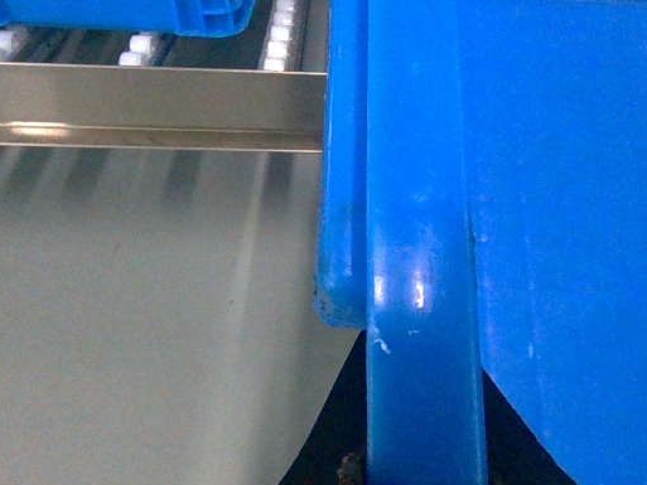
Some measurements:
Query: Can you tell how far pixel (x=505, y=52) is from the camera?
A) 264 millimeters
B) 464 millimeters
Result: A
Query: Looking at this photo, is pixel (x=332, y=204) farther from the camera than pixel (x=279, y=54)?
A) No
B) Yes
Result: A
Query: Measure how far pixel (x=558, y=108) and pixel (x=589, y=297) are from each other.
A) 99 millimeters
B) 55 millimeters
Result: A
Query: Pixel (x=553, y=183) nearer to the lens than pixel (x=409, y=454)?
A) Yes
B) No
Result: B
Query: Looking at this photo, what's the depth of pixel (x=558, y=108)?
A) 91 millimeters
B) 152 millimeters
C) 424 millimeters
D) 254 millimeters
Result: D
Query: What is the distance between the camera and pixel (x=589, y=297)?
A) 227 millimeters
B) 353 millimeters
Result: A
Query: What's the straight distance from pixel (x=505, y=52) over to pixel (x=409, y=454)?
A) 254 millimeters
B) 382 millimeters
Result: A
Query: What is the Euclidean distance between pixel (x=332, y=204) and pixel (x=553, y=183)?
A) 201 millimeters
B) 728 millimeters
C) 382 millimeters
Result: A
